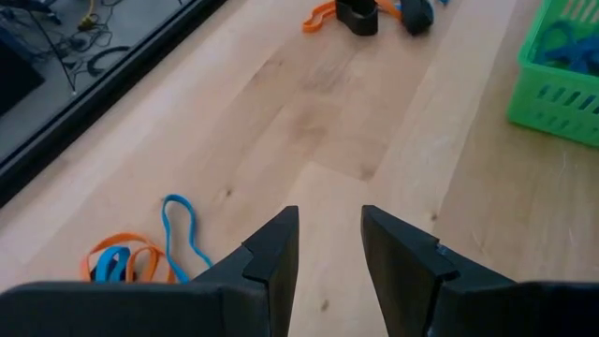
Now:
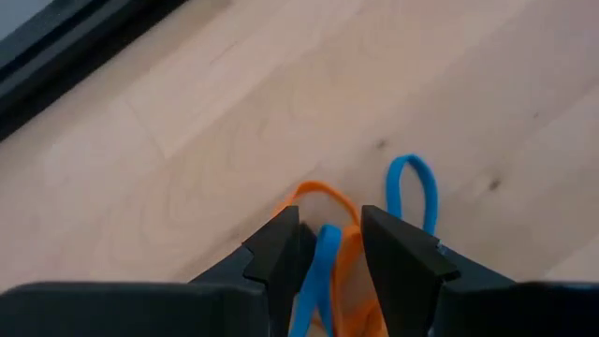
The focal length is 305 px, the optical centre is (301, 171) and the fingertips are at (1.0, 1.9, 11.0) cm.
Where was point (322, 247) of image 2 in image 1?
[111, 272]
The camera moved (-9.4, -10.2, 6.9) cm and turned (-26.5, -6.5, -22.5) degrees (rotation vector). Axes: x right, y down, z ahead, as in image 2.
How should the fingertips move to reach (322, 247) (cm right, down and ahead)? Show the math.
Match in image 1: (111, 272)
Lens distortion: small
Without the rotation = (111, 272) rotated by (26.5, 6.5, 22.5) degrees = (158, 59)
Shift in y = 59 − 247 = -188 px
Pixels from centre = 59 − 171 = -112 px
Depth = (focal length × move down − pixels from centre × move ahead) / shift = (305 × (-10.2) − (-112) × 6.9) / (-188) = (-3111 − (-772.8)) / (-188) = -2338.2 / (-188) = 12.4 cm
Right of the camera = (x − centre x) × depth / focal length = (322 − 301) × 12.4 / 305 = 0.9 cm
Down from the camera = (y − centre y) × depth / focal length = (247 − 171) × 12.4 / 305 = 3.1 cm
From the fingertips = (right, down, depth) − fingertips = (0.9, 3.1, 12.4) − (1.0, 1.9, 11.0) = (-0.1, 1.2, 1.4) cm
Is that point where the fingertips would close? maybe
